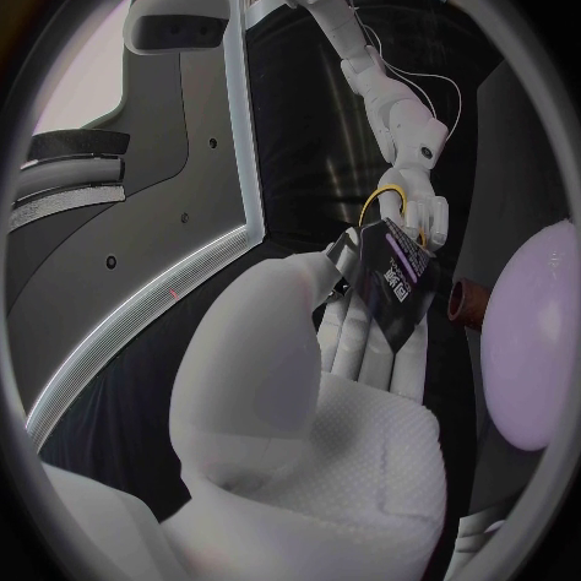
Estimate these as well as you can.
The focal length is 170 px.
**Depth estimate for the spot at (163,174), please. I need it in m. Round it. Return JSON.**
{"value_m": 0.88}

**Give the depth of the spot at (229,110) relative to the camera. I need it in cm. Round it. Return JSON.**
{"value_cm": 107}

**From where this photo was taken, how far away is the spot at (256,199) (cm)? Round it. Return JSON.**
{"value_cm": 157}

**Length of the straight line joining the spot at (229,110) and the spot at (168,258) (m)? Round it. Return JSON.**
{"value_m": 1.12}

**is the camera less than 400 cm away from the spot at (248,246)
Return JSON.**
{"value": true}

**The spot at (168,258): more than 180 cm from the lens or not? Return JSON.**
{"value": false}

